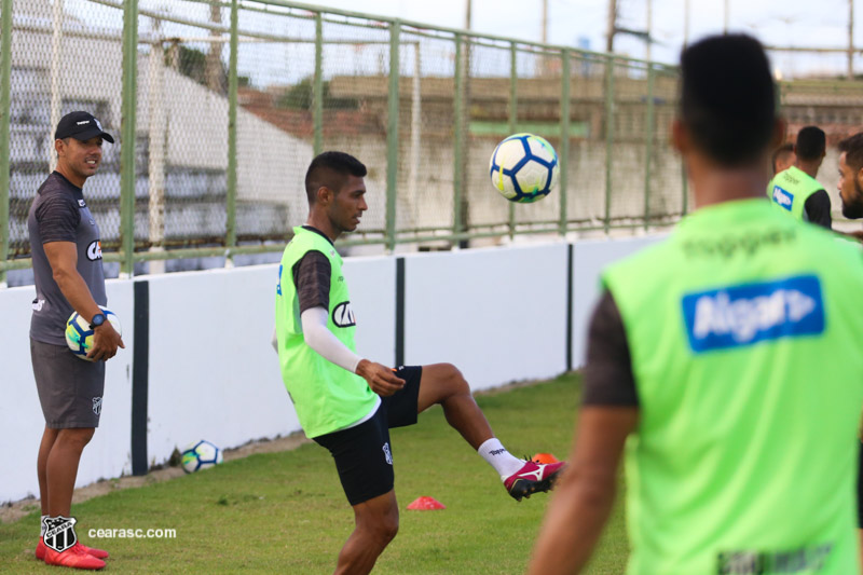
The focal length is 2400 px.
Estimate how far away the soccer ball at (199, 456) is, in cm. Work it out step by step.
Endpoints: (181, 456), (222, 456)
Real size ~ 30.5 cm
Apparent size = 222 - 181 = 41 px
Depth = focal length * real size / apparent size = 2400 * 30.5 / 41 = 1785.4 cm
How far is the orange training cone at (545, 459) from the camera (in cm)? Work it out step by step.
Endpoints: (531, 459), (558, 459)
Real size ~ 13.1 cm
Apparent size = 558 - 531 = 27 px
Depth = focal length * real size / apparent size = 2400 * 13.1 / 27 = 1164.4 cm
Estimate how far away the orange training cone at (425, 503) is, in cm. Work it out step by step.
Endpoints: (406, 506), (445, 506)
Real size ~ 25.1 cm
Apparent size = 445 - 406 = 39 px
Depth = focal length * real size / apparent size = 2400 * 25.1 / 39 = 1544.6 cm
